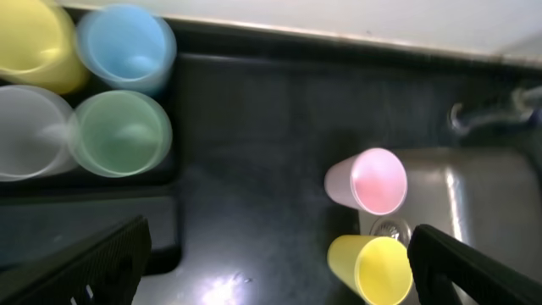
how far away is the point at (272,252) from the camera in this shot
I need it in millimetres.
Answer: Depth: 350 millimetres.
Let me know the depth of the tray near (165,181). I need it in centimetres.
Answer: Looks like 32.4 centimetres.
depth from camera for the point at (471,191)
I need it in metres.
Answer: About 0.481 metres from the camera.
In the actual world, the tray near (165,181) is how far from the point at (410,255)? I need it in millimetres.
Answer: Somewhere around 283 millimetres.
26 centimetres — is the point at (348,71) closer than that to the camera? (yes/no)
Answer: no
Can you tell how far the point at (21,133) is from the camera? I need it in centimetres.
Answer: Somewhere near 23.5 centimetres.
